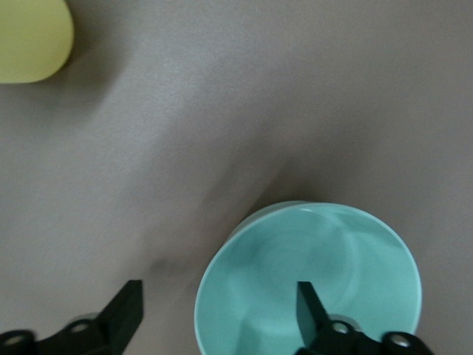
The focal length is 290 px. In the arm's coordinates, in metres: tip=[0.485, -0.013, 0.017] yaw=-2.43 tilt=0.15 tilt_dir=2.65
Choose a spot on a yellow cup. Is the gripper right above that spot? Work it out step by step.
Yellow cup: at (37, 29)
Going straight down, the gripper lands at: (220, 277)
Offset right in the picture ≈ -0.078 m
Offset up in the picture ≈ 0.136 m
Picture right, in the arm's axes = (cos(yaw), sin(yaw)) = (cos(-2.43), sin(-2.43)) = (-0.757, -0.653)
Picture up, in the arm's axes = (-sin(yaw), cos(yaw)) = (0.653, -0.757)
Move = offset right × picture right + offset up × picture up = -0.078 × (-0.757, -0.653) + 0.136 × (0.653, -0.757) = (0.148, -0.052) m
Target = tip + move = (0.485, -0.013) + (0.148, -0.052) = (0.633, -0.065) m
Distance to move = √(0.148² + (-0.052)²) = 0.157 m
Lined up (within 0.02 m)? 0.157 ≥ 0.02, so no
